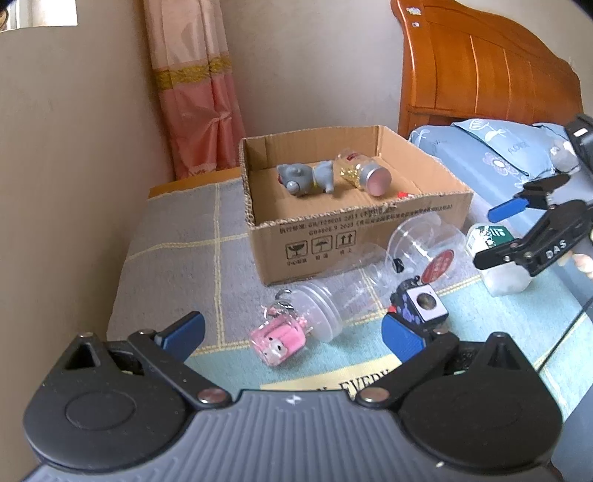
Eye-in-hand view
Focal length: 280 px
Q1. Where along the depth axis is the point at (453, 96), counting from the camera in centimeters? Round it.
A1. From the lens, the point at (453, 96) is about 87 cm away.

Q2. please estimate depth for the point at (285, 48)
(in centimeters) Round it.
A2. Relative to the camera, the point at (285, 48) sits at a depth of 84 cm.

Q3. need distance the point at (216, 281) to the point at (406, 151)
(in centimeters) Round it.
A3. A string stretched from the point at (216, 281) to the point at (406, 151) would measure 33 cm.

